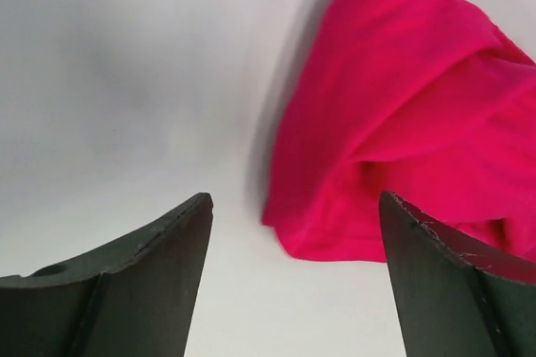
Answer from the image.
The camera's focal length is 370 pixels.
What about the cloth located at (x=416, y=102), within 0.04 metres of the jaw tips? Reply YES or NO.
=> NO
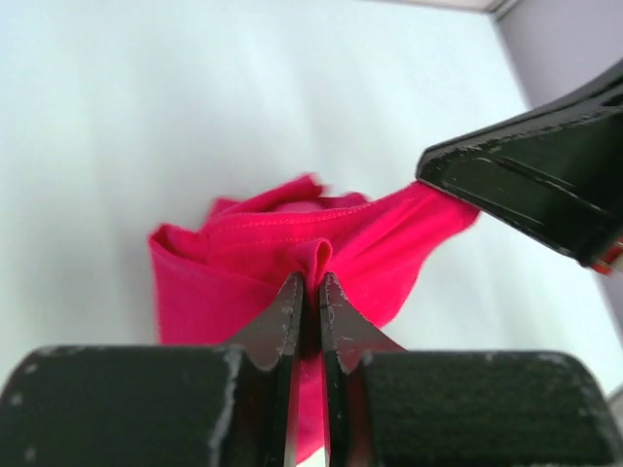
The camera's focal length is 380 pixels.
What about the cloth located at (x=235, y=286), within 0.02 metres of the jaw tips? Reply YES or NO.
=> NO
